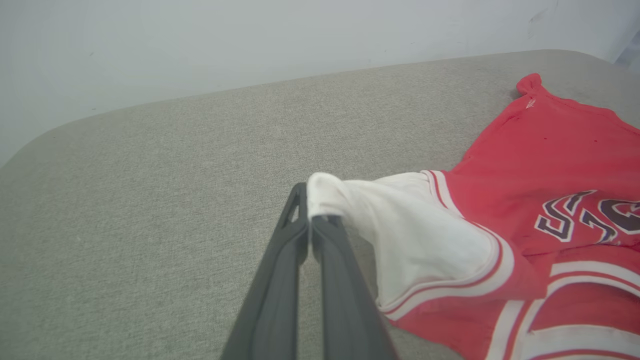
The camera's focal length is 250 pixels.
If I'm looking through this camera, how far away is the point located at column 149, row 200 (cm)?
23.0 cm
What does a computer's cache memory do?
It keeps frequently used data close to the processor so that it can be reached quickly.
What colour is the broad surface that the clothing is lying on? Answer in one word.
Grey
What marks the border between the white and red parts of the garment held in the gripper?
There are red and white stripes running along the border.
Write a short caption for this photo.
Gripper grasping a red and white garment
